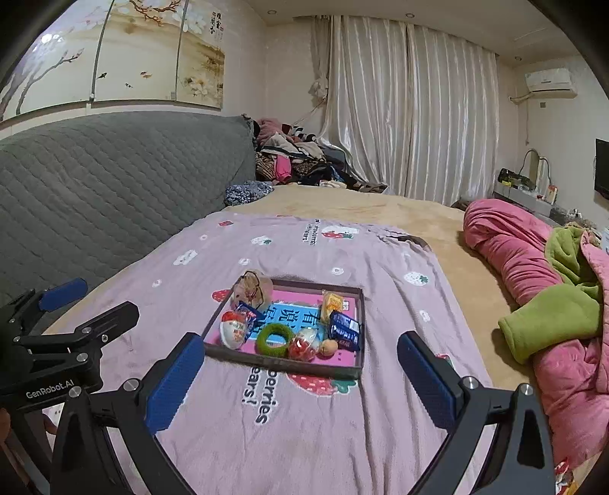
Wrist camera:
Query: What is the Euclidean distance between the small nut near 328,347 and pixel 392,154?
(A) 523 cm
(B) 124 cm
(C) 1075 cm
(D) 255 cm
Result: D
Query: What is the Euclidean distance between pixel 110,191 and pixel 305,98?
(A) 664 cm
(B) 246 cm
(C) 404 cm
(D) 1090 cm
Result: B
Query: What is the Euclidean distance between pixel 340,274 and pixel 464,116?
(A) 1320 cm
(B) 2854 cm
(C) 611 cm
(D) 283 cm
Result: D
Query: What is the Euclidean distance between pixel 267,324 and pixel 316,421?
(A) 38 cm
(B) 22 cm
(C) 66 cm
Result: B
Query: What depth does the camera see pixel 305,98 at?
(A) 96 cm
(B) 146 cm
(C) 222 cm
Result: C
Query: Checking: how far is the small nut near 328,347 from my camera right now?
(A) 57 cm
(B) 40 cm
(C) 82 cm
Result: B
